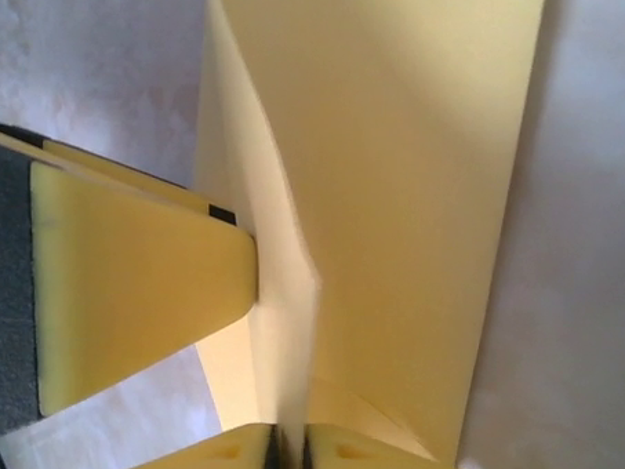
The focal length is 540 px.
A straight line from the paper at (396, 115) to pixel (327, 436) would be 5.6 cm long.
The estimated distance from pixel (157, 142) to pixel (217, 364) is 7.3 cm.
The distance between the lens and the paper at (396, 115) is 9.9 cm.
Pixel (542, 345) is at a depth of 8.5 cm.
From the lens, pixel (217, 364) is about 14.9 cm away.
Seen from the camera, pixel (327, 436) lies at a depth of 8.3 cm.
